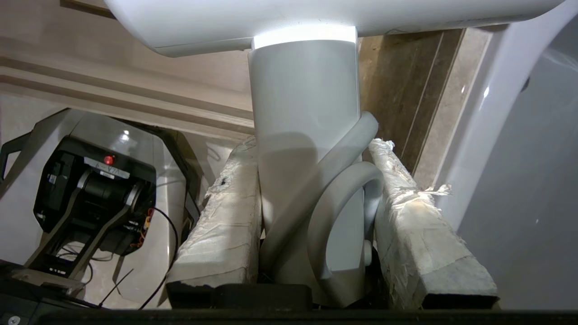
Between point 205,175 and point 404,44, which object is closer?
point 404,44

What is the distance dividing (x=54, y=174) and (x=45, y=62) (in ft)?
1.003

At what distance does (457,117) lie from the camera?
0.500 metres

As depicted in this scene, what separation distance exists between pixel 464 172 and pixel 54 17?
96.9 centimetres

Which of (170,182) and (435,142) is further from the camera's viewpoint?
(170,182)

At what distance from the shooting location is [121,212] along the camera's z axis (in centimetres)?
85.6

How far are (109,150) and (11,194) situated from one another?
1.161ft

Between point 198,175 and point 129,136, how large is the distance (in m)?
0.304

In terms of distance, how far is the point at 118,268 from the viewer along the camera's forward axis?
3.036 feet

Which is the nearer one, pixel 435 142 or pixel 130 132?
pixel 435 142

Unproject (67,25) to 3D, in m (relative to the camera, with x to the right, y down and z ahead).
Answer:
(-0.545, -0.339, 0.699)

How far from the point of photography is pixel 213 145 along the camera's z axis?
1.035 metres

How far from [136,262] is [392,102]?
884mm

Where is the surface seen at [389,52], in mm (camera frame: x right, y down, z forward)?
(243, -280, 725)

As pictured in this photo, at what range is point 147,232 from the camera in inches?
34.31

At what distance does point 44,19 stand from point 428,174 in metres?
0.933

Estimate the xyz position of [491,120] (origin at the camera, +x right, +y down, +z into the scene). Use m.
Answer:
(0.338, -0.074, 0.490)

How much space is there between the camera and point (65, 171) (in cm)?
82.9

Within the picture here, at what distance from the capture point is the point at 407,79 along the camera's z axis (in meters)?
0.609

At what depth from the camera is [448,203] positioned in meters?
0.528

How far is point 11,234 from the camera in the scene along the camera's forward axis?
87.5 cm
